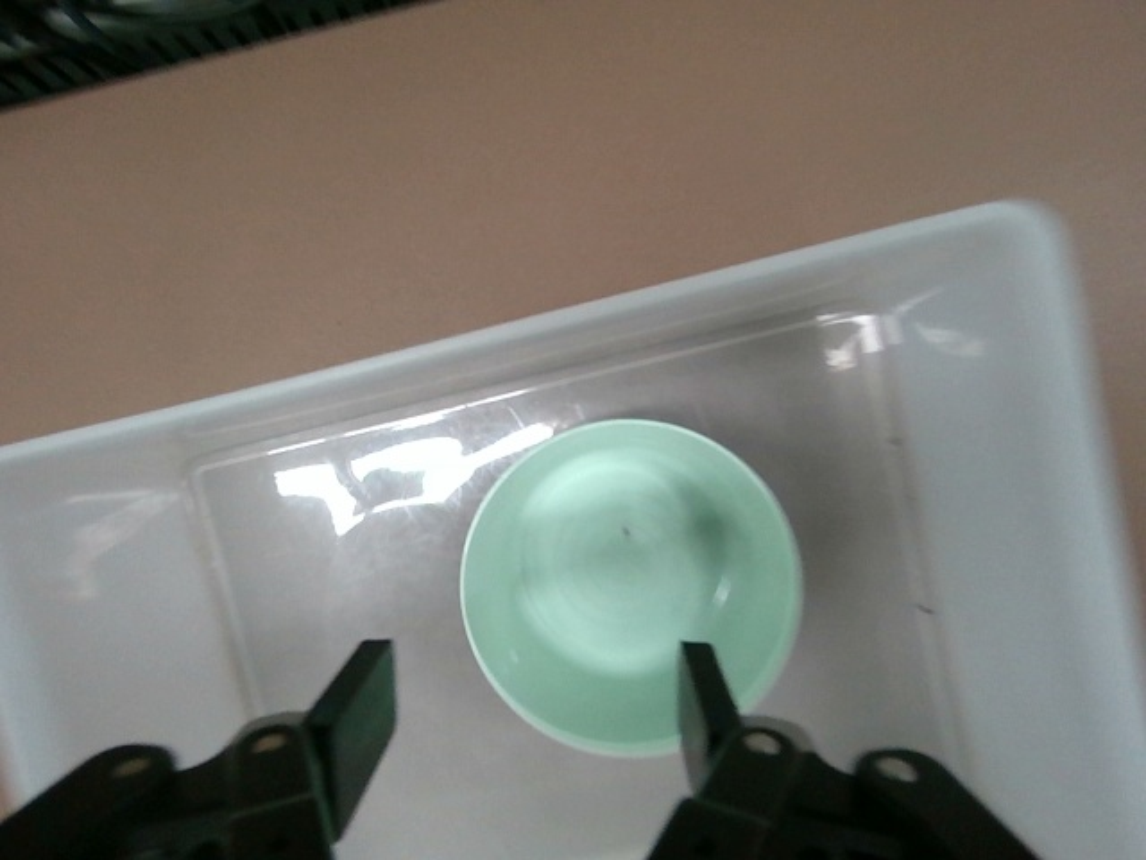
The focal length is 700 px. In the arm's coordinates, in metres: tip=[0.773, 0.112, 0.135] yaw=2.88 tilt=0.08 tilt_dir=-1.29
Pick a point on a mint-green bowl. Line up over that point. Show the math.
Mint-green bowl: pixel (627, 541)
Spot straight below the gripper: (568, 579)
Error right in the image: about 0.025 m
Error up in the image: about 0.015 m
Image right, in the arm's axes = (cos(yaw), sin(yaw)) = (cos(2.88), sin(2.88)) = (-0.966, 0.259)
Image up, in the arm's axes = (-sin(yaw), cos(yaw)) = (-0.259, -0.966)
Move = error right * image right + error up * image up = 0.025 * (-0.966, 0.259) + 0.015 * (-0.259, -0.966) = (-0.028, -0.008) m
Target = tip + move = (0.773, 0.112) + (-0.028, -0.008) = (0.745, 0.104) m
Distance to move = sqrt((-0.028)^2 + (-0.008)^2) = 0.029 m
Already lined up (within 0.02 m)? 0.029 >= 0.02, so no
